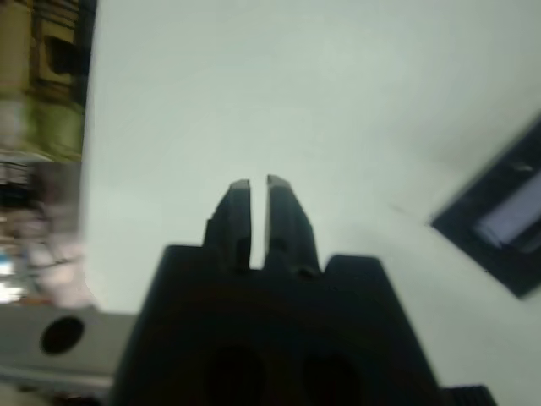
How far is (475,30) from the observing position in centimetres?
13.2

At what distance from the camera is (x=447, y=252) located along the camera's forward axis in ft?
0.50

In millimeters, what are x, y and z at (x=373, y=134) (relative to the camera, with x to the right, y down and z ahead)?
(81, -47, 171)

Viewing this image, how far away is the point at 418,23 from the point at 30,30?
2.58 metres

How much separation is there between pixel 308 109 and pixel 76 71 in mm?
2297

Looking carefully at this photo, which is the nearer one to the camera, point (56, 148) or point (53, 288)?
point (56, 148)

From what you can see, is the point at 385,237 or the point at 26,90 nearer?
the point at 385,237

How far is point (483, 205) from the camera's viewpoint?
0.457 feet

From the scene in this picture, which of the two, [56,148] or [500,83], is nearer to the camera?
[500,83]

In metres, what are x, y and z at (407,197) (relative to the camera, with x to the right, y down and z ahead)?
(0.099, -0.004, 0.163)

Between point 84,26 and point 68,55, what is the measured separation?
235mm

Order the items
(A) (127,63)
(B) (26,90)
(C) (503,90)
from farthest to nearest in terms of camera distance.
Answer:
(B) (26,90)
(A) (127,63)
(C) (503,90)

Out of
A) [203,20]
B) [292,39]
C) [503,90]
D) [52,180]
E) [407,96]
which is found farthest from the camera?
[52,180]

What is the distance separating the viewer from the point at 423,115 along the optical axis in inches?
6.00

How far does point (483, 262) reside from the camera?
142mm

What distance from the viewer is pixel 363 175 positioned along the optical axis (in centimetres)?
17.7

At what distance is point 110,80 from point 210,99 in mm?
219

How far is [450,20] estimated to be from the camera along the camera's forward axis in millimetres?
138

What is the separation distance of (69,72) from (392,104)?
2389 mm

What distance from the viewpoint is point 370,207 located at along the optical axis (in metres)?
0.18

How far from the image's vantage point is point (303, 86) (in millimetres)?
196

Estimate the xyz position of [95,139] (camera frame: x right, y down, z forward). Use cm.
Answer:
(-27.2, -10.9, 42.4)

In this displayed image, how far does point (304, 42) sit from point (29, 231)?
4450mm
